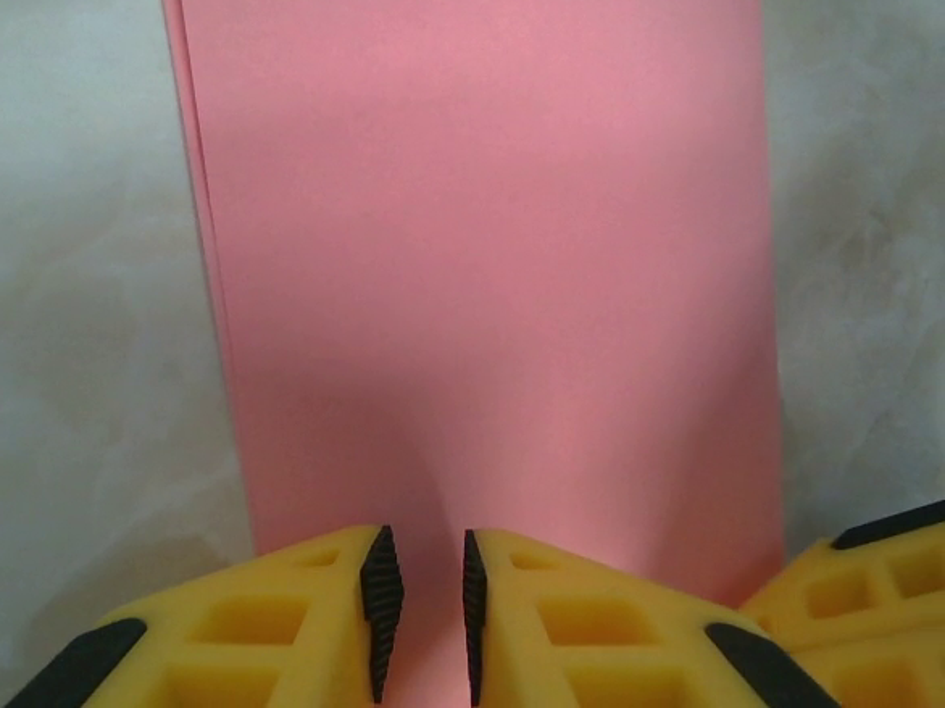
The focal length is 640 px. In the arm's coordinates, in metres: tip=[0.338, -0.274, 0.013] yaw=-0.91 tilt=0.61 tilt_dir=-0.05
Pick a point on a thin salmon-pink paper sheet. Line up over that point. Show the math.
Thin salmon-pink paper sheet: pixel (478, 150)
Spot straight below the gripper: (418, 553)
Offset right in the picture ≈ 0.009 m
Offset up in the picture ≈ 0.061 m
Picture right, in the arm's axes = (cos(yaw), sin(yaw)) = (cos(-0.91), sin(-0.91)) = (0.614, -0.790)
Picture up, in the arm's axes = (-sin(yaw), cos(yaw)) = (0.790, 0.614)
Move = offset right × picture right + offset up × picture up = 0.009 × (0.614, -0.790) + 0.061 × (0.790, 0.614) = (0.054, 0.030) m
New position = tip + move = (0.338, -0.274) + (0.054, 0.030) = (0.392, -0.244) m
Length of the move = √(0.054² + 0.030²) = 0.062 m
Lined up to begin with (within 0.02 m)? 0.062 ≥ 0.02, so no
